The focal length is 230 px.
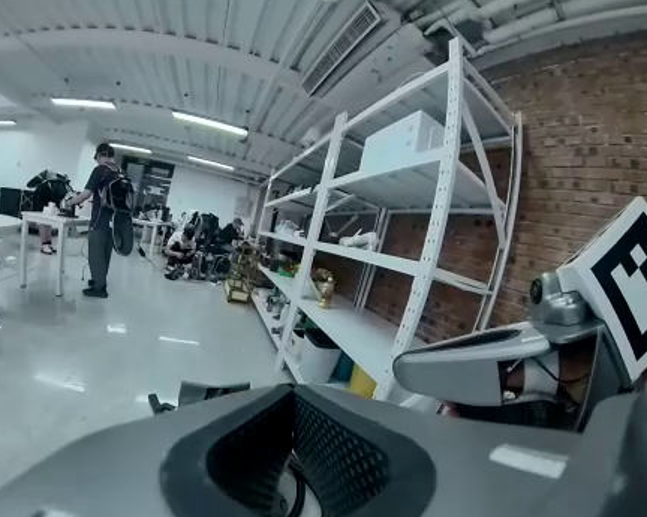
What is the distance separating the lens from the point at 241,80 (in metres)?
2.451

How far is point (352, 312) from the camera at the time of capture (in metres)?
1.595

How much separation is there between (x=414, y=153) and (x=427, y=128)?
16.1 centimetres

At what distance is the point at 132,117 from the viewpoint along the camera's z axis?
321.3 centimetres

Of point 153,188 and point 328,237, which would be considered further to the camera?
point 153,188

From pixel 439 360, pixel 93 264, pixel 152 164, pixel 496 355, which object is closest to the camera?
pixel 496 355

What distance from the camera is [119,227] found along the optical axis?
5.579ft

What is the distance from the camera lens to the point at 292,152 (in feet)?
15.144

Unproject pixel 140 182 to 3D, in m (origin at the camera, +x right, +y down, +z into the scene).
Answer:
(-4.530, -2.036, 4.504)

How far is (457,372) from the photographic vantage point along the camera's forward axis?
0.111m

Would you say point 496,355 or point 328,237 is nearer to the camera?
point 496,355

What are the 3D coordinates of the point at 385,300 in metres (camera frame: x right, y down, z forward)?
(0.487, 0.321, 1.739)

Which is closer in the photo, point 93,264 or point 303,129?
point 93,264

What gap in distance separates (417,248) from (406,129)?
0.857 meters

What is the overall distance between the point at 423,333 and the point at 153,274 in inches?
139.41

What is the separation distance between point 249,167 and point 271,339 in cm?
458.5

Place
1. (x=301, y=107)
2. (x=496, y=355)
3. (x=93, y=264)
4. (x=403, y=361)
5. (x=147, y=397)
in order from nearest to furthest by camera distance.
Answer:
(x=496, y=355), (x=403, y=361), (x=147, y=397), (x=93, y=264), (x=301, y=107)

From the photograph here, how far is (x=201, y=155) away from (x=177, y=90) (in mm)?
2315

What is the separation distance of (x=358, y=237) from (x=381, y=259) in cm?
27.6

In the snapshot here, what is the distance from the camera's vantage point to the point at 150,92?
2.546 m

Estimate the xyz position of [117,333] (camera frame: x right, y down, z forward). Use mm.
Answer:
(-1560, 559, 1256)

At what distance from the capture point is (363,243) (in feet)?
3.966

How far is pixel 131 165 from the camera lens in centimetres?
435.8
